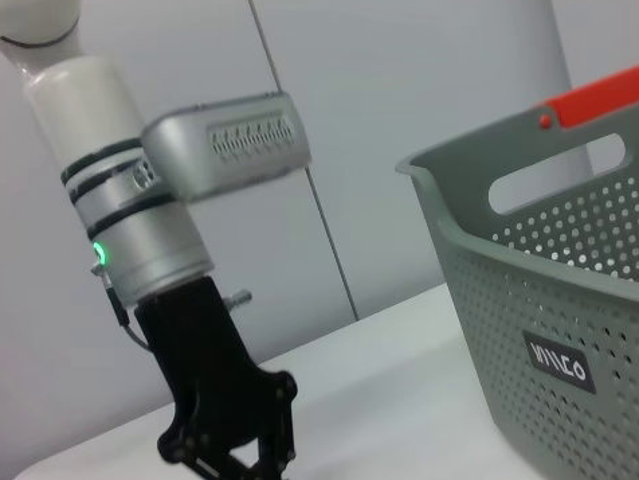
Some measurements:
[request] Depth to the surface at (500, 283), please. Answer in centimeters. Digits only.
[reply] 42.6
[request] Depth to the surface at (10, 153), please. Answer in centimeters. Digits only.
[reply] 76.9
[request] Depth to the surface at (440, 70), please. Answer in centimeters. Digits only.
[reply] 86.6
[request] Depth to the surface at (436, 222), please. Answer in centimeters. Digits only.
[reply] 47.0
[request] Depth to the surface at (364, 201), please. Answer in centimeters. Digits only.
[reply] 86.8
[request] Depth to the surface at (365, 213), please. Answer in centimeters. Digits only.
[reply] 87.0
